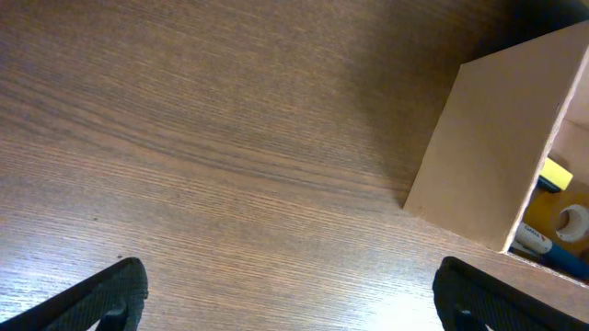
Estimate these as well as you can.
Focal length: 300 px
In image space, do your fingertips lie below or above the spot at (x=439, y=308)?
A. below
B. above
B. above
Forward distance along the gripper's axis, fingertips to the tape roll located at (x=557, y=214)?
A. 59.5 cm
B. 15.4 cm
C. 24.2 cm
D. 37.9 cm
B. 15.4 cm
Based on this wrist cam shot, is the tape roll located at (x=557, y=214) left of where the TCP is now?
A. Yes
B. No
B. No
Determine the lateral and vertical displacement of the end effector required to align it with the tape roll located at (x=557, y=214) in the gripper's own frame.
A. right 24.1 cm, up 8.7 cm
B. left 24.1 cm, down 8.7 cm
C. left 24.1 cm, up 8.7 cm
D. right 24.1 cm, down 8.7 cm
D. right 24.1 cm, down 8.7 cm
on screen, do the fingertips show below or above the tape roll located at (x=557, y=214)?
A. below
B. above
A. below
